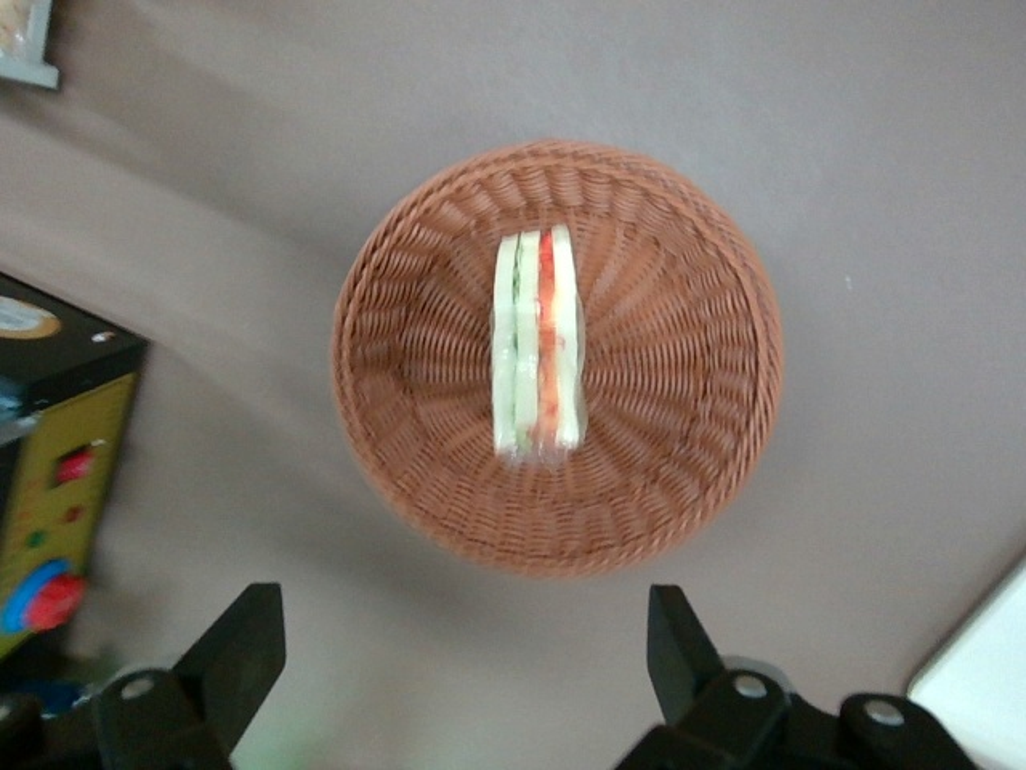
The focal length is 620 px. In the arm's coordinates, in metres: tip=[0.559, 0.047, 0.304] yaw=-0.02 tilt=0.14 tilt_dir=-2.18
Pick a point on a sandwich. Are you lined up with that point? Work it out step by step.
Sandwich: pixel (537, 344)
Going straight down, the gripper lands at: (520, 390)
Gap right in the picture: about 0.009 m
Gap up in the picture: about 0.022 m
Picture right, in the arm's axes = (cos(yaw), sin(yaw)) = (cos(-0.02), sin(-0.02)) = (1.000, -0.020)
Picture up, in the arm's axes = (-sin(yaw), cos(yaw)) = (0.020, 1.000)
Move = gap right * picture right + gap up * picture up = 0.009 * (1.000, -0.020) + 0.022 * (0.020, 1.000) = (0.009, 0.022) m
Goal = tip + move = (0.559, 0.047) + (0.009, 0.022) = (0.568, 0.069) m
Distance to move = sqrt(0.009^2 + 0.022^2) = 0.024 m
Lined up (within 0.02 m)? 0.024 >= 0.02, so no
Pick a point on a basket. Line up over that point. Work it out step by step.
Basket: pixel (707, 403)
Going straight down, the gripper lands at: (520, 390)
Gap right in the picture: about 0.127 m
Gap up in the picture: about -0.035 m
Picture right, in the arm's axes = (cos(yaw), sin(yaw)) = (cos(-0.02), sin(-0.02)) = (1.000, -0.020)
Picture up, in the arm's axes = (-sin(yaw), cos(yaw)) = (0.020, 1.000)
Move = gap right * picture right + gap up * picture up = 0.127 * (1.000, -0.020) + (-0.035) * (0.020, 1.000) = (0.126, -0.038) m
Goal = tip + move = (0.559, 0.047) + (0.126, -0.038) = (0.685, 0.009) m
Distance to move = sqrt(0.126^2 + (-0.038)^2) = 0.132 m
Lined up already (within 0.02 m)? 0.132 >= 0.02, so no
